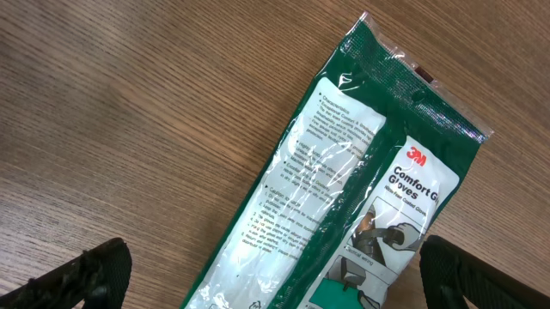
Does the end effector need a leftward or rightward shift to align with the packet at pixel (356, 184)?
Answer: right
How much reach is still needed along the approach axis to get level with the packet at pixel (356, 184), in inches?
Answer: 3.4
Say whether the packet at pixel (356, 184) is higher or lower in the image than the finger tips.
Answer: higher
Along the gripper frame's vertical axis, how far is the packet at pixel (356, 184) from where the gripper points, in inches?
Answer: down 1.1
